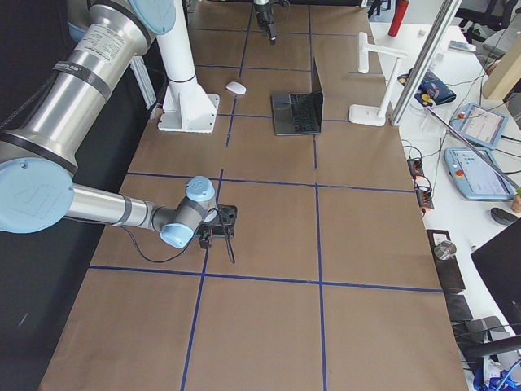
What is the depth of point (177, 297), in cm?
98.1
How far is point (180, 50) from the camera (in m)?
1.165
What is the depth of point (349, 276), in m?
1.021
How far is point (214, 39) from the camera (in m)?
1.888
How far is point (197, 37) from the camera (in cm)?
190.0
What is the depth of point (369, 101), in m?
1.557
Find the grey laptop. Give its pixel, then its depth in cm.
(302, 112), 149.3 cm
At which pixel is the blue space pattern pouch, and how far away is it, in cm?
(431, 90), 171.9 cm
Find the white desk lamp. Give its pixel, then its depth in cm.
(358, 115), 145.3 cm
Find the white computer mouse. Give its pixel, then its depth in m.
(238, 88), 1.570 m
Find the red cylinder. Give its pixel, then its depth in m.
(400, 12), 2.004 m
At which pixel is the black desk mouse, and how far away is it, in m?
(500, 216), 1.249 m
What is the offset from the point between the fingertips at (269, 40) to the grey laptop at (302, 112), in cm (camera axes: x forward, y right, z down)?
10.2, 16.9, 30.9
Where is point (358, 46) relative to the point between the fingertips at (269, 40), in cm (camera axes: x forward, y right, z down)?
-17.8, 35.6, 11.6
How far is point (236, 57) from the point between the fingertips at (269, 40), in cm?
43.9
